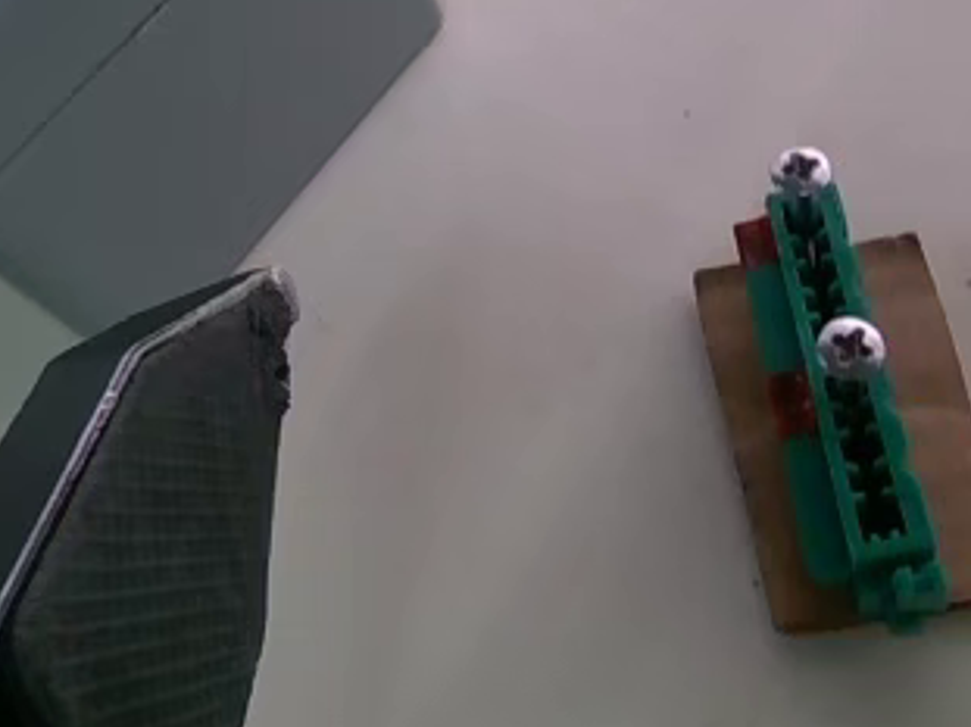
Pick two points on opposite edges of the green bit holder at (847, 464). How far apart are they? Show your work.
Physical size ≈ 4.5 cm
Edge pixels: (777, 195), (891, 630)
Size in the image = sqrt((891 - 777)^2 + (630 - 195)^2) = 450 px
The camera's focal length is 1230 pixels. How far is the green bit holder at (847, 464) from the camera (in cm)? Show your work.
Distance = focal length * physical size / size in the image = 1230 * 4.5 / 450 = 12.3 cm
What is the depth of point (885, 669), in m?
0.118
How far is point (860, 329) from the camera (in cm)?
11.9
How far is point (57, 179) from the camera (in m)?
0.130
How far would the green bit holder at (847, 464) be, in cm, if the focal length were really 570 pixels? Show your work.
Distance = focal length * physical size / size in the image = 570 * 4.5 / 450 = 5.7 cm
